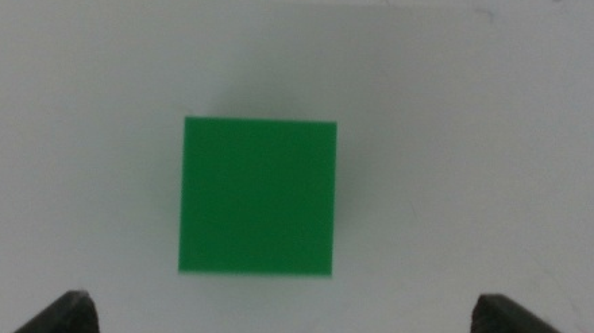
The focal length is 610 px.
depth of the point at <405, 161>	24.9 cm.
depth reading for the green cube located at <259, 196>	19.3 cm.
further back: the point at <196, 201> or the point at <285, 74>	The point at <285, 74>.
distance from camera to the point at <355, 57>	24.8 cm.
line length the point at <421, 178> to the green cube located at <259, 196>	8.4 cm.
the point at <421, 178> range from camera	25.0 cm.
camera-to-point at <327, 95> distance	24.7 cm.
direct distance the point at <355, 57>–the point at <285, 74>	2.9 cm.
